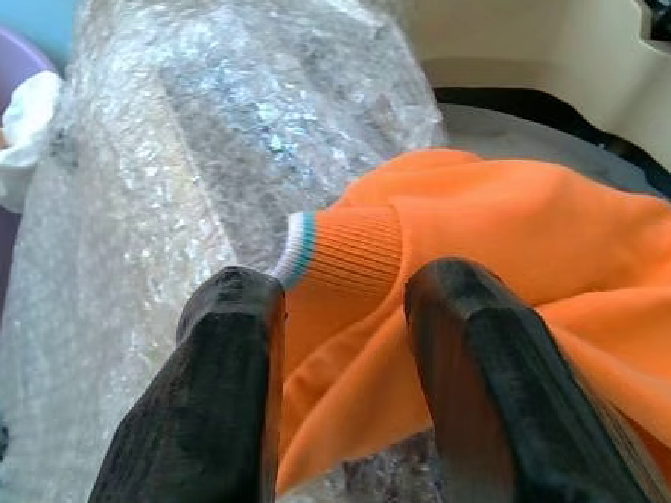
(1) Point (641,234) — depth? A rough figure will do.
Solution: ~14 cm.
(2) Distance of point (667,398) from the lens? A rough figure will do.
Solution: ~10 cm.
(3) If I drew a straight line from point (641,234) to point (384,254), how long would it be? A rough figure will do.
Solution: ~7 cm.
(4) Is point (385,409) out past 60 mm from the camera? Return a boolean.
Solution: True
